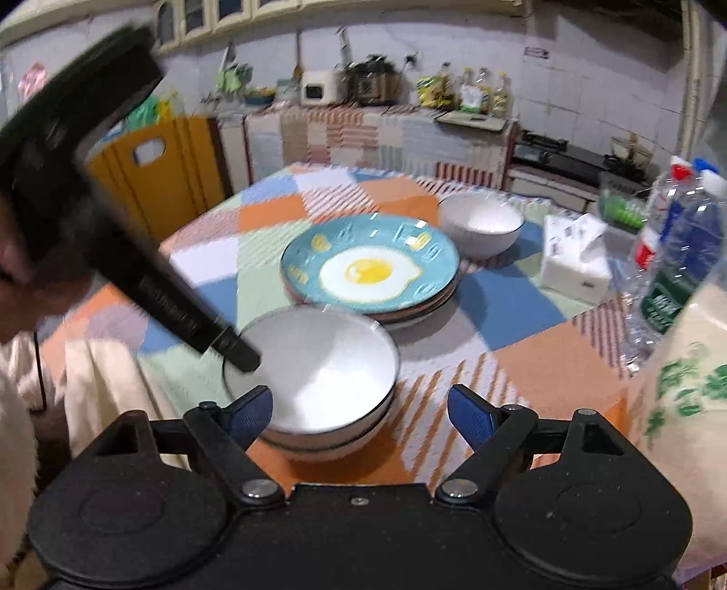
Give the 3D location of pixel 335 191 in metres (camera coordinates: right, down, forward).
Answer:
(-0.047, -0.243, 0.641)

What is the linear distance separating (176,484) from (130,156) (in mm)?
820

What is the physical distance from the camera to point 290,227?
1.756 feet

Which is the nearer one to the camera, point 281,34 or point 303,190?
point 303,190

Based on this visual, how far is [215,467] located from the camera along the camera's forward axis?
0.062 m

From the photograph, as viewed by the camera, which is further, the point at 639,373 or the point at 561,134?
the point at 561,134

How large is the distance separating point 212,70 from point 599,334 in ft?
8.805

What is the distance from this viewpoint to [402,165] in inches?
54.26

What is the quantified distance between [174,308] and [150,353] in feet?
0.905

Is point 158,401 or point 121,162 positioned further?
point 121,162

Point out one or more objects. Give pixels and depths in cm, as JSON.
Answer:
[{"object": "teal egg plate", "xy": [367, 271], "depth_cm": 39.0}, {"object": "pale cloth", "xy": [101, 390], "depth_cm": 22.8}, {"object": "yellow chair", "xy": [153, 177], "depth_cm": 64.9}]

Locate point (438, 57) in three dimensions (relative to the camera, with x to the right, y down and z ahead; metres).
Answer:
(0.397, -1.289, 1.307)

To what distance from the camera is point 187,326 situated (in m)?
0.129

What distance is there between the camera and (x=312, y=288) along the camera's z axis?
0.368 metres

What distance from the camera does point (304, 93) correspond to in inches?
58.57

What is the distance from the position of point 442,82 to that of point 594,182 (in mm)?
851

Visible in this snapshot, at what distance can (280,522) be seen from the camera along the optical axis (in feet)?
0.159

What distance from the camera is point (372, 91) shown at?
54.88 inches
